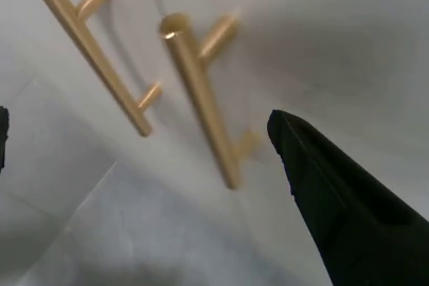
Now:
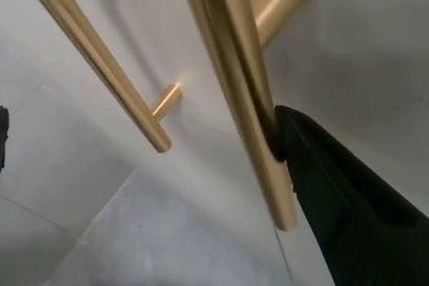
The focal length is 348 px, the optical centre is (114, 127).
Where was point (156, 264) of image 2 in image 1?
[137, 246]
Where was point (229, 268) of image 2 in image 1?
[201, 248]
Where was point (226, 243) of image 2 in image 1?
[199, 226]
